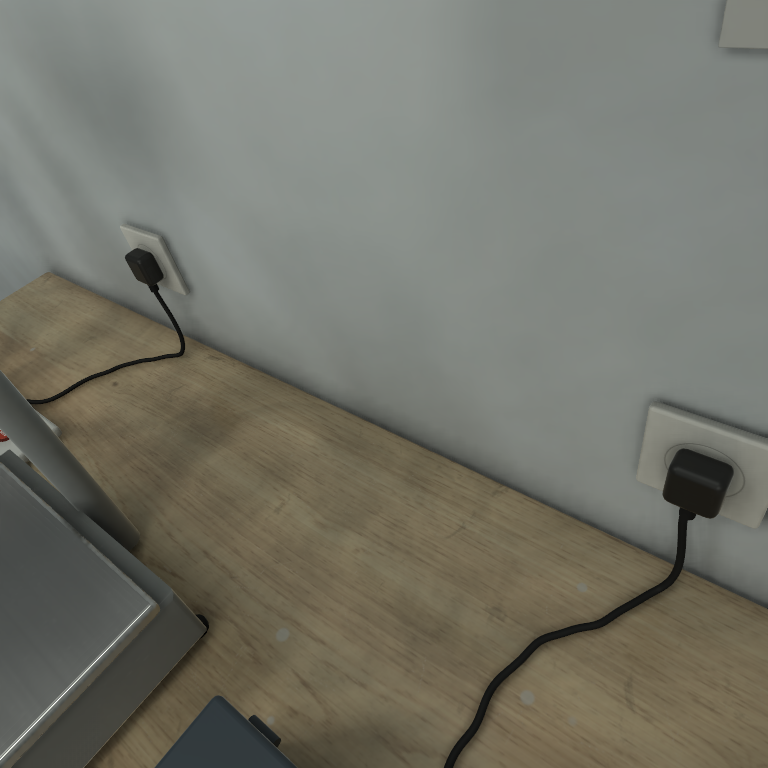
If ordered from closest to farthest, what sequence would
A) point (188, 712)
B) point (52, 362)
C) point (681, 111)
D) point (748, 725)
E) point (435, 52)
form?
1. point (681, 111)
2. point (435, 52)
3. point (748, 725)
4. point (188, 712)
5. point (52, 362)

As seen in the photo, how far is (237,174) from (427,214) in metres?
0.207

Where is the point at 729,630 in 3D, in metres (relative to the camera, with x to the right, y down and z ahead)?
(0.266, 0.190, 0.463)

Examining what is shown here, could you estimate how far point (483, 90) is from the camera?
0.337 m

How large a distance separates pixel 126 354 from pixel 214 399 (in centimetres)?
19.7

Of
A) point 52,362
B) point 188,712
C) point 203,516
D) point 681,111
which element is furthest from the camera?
point 52,362

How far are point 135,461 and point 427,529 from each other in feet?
1.193

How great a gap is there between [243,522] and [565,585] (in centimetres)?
31.9

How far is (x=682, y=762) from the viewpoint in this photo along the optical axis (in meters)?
0.410

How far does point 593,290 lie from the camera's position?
1.244ft

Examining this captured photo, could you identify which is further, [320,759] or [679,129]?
[320,759]

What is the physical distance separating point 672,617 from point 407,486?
10.19 inches

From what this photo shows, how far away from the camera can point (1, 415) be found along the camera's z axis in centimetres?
46.2

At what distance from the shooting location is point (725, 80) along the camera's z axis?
26.3 centimetres

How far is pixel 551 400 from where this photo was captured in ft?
1.550

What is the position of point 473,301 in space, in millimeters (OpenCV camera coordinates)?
(68, -62, 454)

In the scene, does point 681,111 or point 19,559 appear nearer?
point 681,111

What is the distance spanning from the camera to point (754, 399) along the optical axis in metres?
0.358

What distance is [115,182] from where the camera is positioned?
697mm

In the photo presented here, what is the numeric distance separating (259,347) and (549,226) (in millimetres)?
461

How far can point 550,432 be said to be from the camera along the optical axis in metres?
0.499

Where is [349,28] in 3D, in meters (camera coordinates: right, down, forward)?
(-0.021, -0.216, 0.365)
